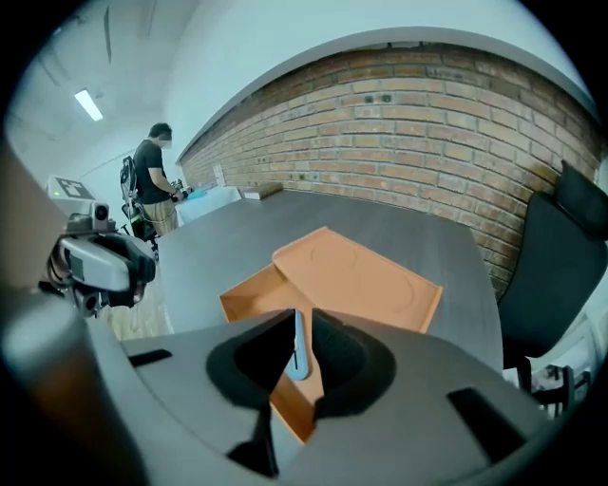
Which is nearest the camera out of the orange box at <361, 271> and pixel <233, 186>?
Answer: The orange box at <361, 271>
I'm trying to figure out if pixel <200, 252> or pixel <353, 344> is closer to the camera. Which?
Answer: Pixel <353, 344>
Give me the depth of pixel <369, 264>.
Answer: Roughly 21.6 cm
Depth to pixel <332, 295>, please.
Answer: Roughly 18.3 cm
